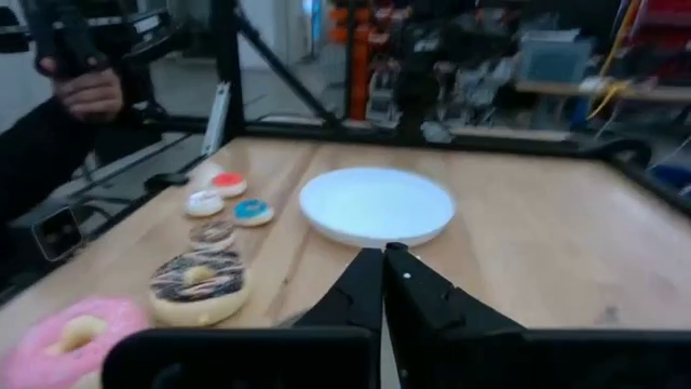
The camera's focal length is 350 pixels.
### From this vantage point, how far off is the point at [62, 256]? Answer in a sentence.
Its depth is about 33.4 centimeters.

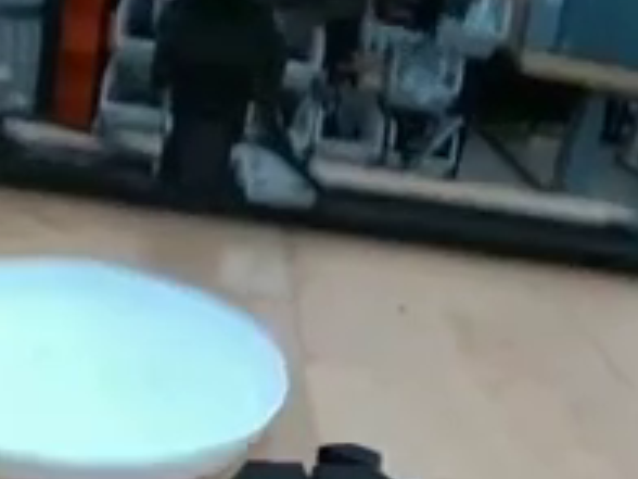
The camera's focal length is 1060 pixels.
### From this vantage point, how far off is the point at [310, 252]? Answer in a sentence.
Its depth is about 69.1 centimeters.

